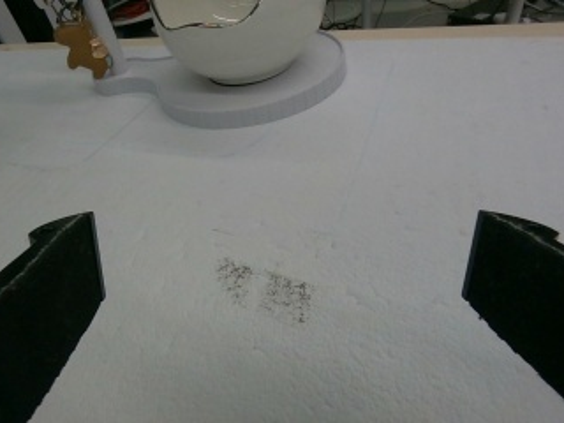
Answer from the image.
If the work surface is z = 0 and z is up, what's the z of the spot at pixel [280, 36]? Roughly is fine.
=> About 5 cm
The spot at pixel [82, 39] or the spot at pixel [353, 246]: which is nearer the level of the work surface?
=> The spot at pixel [353, 246]
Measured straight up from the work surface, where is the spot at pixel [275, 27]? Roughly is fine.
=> About 6 cm
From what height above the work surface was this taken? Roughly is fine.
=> About 15 cm
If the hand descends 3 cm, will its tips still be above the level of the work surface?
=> Yes
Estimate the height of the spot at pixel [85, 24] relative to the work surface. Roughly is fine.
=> About 7 cm
